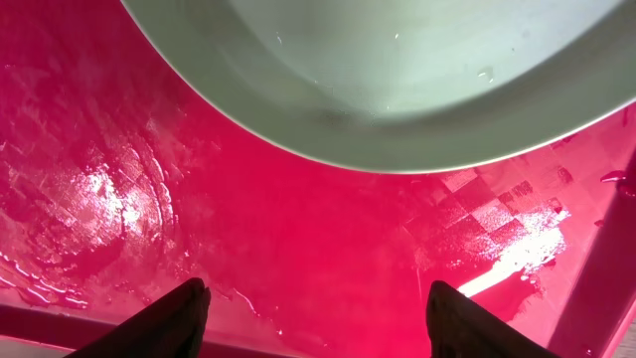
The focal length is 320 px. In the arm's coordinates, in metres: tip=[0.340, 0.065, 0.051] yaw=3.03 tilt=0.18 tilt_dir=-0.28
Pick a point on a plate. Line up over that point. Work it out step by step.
Plate: pixel (398, 69)
Where the gripper would land: (337, 205)
Error right in the image ≈ 0.020 m
Error up in the image ≈ 0.060 m
Image right, in the arm's axes = (cos(yaw), sin(yaw)) = (cos(3.03), sin(3.03)) = (-0.994, 0.111)
Image up, in the arm's axes = (-sin(yaw), cos(yaw)) = (-0.111, -0.994)
Move = error right * image right + error up * image up = 0.020 * (-0.994, 0.111) + 0.060 * (-0.111, -0.994) = (-0.027, -0.057) m
Goal = tip + move = (0.340, 0.065) + (-0.027, -0.057) = (0.313, 0.008) m
Distance to move = sqrt((-0.027)^2 + (-0.057)^2) = 0.063 m
Lined up before the move (within 0.02 m)? 0.063 >= 0.02, so no
